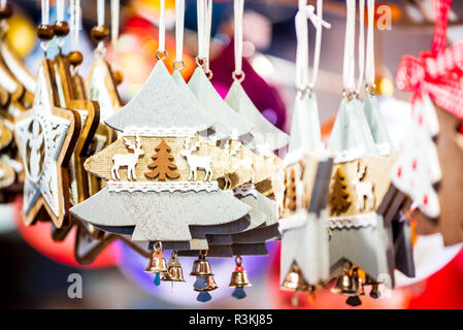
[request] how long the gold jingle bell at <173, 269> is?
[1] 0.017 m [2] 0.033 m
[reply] 1
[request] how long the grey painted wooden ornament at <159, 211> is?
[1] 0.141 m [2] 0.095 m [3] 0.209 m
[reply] 2
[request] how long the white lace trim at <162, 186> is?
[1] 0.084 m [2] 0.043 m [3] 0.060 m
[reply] 3
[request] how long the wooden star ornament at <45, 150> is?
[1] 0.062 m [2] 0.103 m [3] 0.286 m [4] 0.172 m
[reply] 2
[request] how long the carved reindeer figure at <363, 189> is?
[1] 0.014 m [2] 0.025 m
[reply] 2
